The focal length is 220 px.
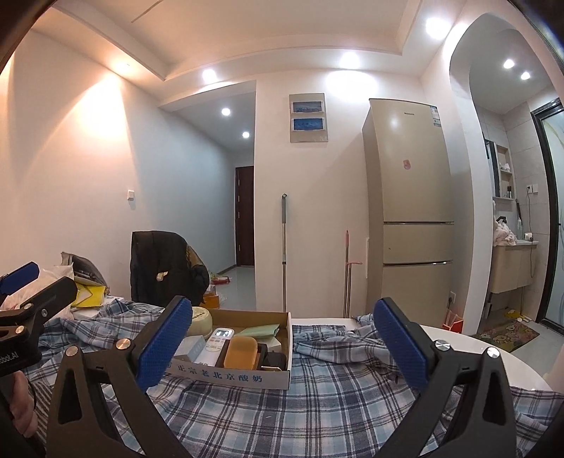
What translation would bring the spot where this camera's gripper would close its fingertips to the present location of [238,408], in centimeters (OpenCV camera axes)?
(-5.4, 17.9, 7.4)

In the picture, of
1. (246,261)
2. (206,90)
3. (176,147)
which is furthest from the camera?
(246,261)

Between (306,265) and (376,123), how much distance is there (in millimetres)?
1182

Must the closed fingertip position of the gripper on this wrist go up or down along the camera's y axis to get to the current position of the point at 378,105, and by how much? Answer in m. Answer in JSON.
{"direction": "up", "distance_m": 0.873}

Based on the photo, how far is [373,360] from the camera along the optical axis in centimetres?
26.8

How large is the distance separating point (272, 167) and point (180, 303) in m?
1.76

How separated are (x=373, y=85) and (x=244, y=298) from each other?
2.81 m

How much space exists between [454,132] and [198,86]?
2512 millimetres

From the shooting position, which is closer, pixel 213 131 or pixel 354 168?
pixel 354 168

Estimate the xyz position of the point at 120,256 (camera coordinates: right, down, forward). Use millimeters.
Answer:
(-1529, 204, 1649)

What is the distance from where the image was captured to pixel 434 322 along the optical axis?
1.11 metres

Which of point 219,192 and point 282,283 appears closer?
point 282,283

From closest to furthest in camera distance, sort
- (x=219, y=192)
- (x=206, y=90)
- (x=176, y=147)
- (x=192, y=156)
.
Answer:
(x=206, y=90) < (x=176, y=147) < (x=192, y=156) < (x=219, y=192)

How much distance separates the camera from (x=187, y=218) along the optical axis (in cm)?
283.2

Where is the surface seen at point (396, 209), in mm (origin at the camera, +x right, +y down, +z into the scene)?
(674, -151, 1135)

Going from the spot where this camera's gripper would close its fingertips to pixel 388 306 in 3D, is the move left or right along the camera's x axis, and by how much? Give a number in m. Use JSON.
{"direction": "right", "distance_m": 0.051}

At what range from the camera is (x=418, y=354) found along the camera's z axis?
0.06 m

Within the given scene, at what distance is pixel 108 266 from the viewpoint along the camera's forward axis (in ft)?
4.87

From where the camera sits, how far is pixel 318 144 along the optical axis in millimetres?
1674

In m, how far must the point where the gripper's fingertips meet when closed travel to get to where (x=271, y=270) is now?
1.67

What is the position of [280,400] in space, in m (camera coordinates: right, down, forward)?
(0.000, 0.214, 0.221)

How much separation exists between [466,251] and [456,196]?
0.45 m

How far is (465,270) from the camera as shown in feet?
3.78

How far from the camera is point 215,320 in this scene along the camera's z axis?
0.42m

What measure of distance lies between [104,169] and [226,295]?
211.6 cm

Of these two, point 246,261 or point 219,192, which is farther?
point 246,261

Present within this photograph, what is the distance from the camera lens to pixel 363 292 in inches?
64.54
